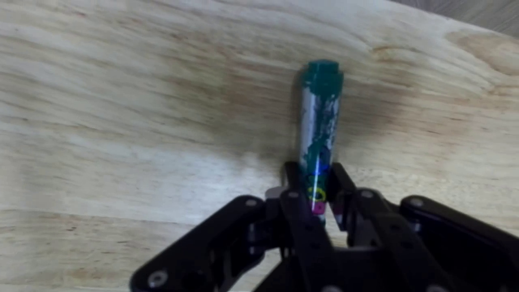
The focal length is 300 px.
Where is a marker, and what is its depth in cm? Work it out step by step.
Position in the image: (321, 110)
Endpoints: (299, 139), (334, 141)
Apparent size = √((334 − 299)² + (141 − 139)²) = 35 px
Real size ≈ 1.7 cm
Depth = focal length × real size ÷ apparent size = 300 × 1.7 ÷ 35 = 14.6 cm
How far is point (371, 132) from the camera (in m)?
0.170
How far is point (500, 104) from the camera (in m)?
0.176
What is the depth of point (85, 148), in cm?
14.9
